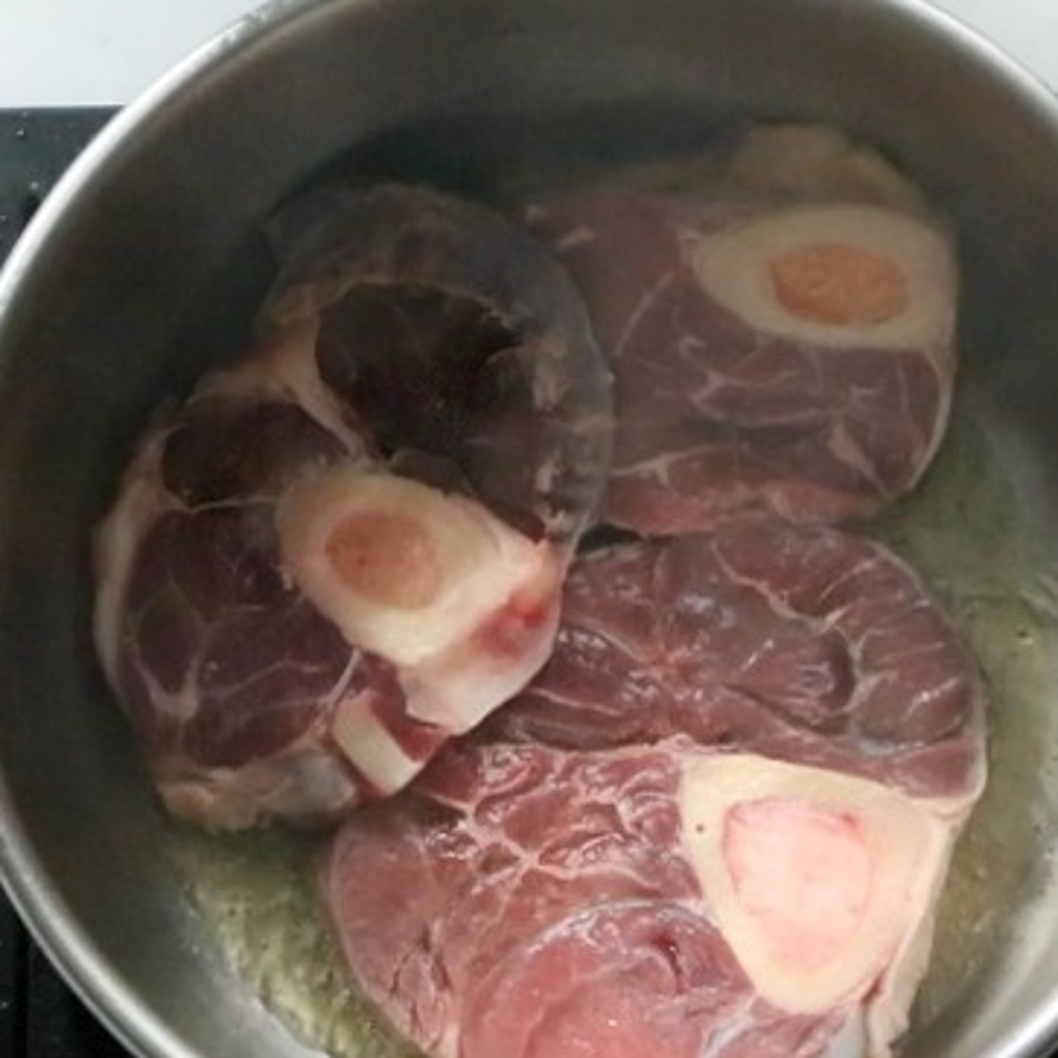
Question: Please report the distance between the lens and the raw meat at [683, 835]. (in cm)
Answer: about 68.4 cm

